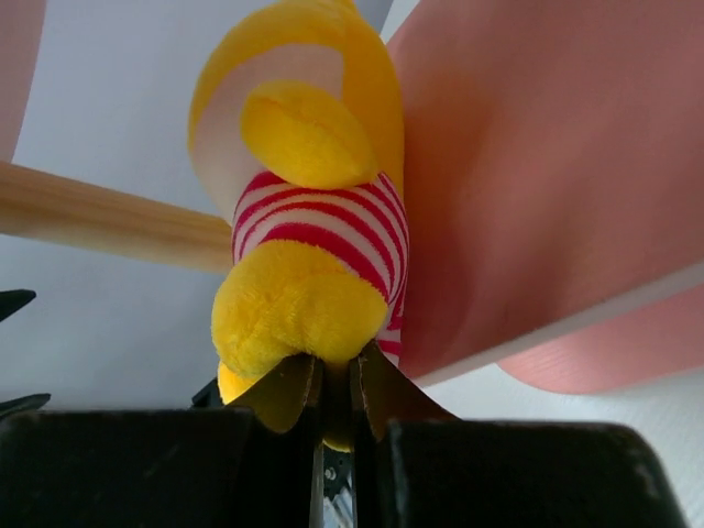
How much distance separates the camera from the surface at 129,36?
Approximately 57.0 cm
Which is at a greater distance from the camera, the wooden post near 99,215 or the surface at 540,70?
The wooden post near 99,215
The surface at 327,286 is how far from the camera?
Approximately 10.5 cm
